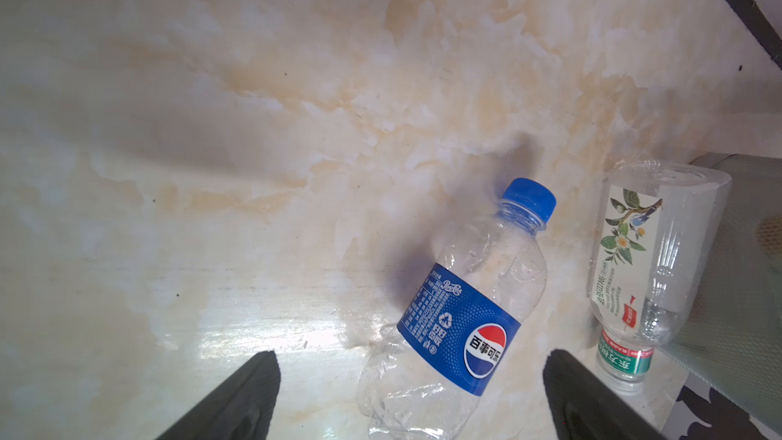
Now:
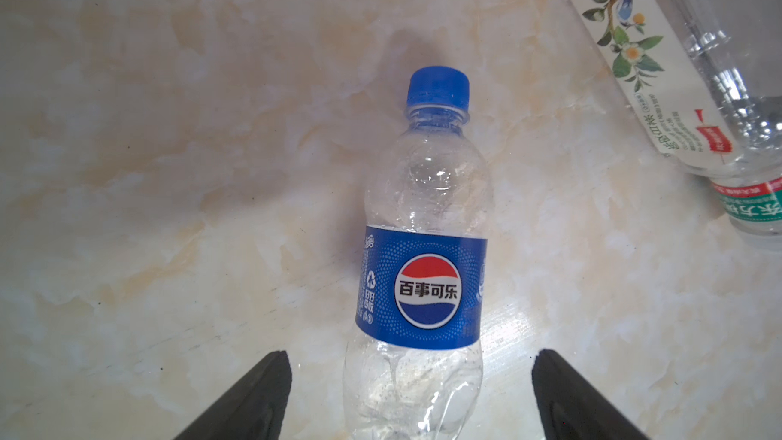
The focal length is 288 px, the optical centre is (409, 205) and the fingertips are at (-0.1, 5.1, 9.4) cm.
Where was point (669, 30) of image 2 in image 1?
[651, 250]
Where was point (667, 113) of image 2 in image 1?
[614, 285]
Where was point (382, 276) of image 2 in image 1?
[460, 324]
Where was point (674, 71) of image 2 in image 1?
[636, 269]
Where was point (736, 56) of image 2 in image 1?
[668, 284]
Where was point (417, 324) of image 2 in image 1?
[470, 371]
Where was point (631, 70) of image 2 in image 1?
[613, 248]
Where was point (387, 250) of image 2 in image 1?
[474, 308]
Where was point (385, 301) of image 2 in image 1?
[455, 344]
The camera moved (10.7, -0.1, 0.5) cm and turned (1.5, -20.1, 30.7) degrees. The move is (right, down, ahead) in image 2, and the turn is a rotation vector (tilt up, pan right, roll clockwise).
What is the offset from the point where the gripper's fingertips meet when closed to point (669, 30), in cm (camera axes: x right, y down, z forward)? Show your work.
Match in image 1: (651, 250)
Lens distortion: small
Corrected for the turn = (651, 250) rotated by (-1.5, 20.1, -30.7) degrees = (888, 48)
Parallax in x = 888 - 669 = 219 px
Pixels from centre = 888 - 409 = 479 px
Depth = (focal length * move right - pixels from centre * move ahead) / parallax = (288 * 10.7 - 479 * 0.5) / 219 = (3081.6 - 239.5) / 219 = 2842.1 / 219 = 13.0 cm
Right of the camera ≈ 11.8 cm
Down from the camera ≈ -7.4 cm
Offset = (right, down, depth) - fingertips = (11.8, -7.4, 13.0) - (-0.1, 5.1, 9.4) = (11.9, -12.5, 3.6) cm
Between the fingers? no
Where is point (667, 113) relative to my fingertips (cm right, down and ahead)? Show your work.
Match in image 1: (614, 285)
Lens distortion: small
Corrected for the turn = (614, 285) rotated by (-1.5, 20.1, -30.7) degrees = (850, 126)
Parallax in x = 850 - 667 = 183 px
Pixels from centre = 850 - 409 = 441 px
Depth = (focal length * move right - pixels from centre * move ahead) / parallax = (288 * 10.7 - 441 * 0.5) / 183 = (3081.6 - 220.5) / 183 = 2861.1 / 183 = 15.6 cm
Right of the camera ≈ 14.0 cm
Down from the camera ≈ -4.6 cm
Offset = (right, down, depth) - fingertips = (14.0, -4.6, 15.6) - (-0.1, 5.1, 9.4) = (14.1, -9.7, 6.2) cm
Between the fingers? no
